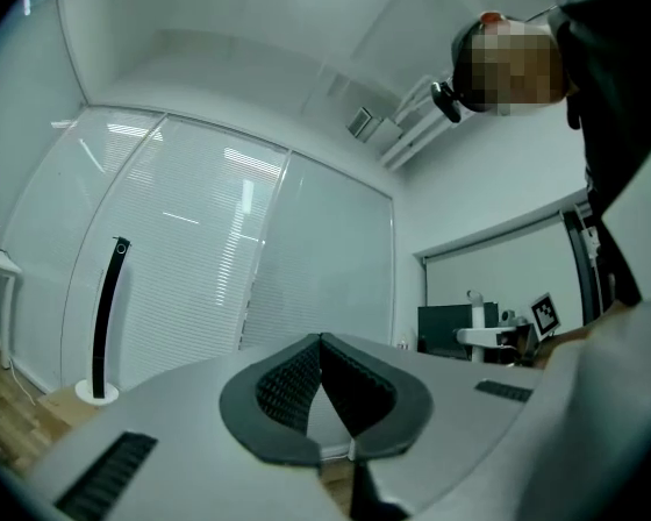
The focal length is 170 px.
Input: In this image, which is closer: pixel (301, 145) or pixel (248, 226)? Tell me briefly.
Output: Pixel (248, 226), it seems.
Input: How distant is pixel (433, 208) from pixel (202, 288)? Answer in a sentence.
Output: The distance is about 195.4 centimeters.
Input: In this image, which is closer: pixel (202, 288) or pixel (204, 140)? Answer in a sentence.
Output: Pixel (202, 288) is closer.
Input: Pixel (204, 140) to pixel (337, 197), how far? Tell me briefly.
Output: Approximately 112.9 centimeters.
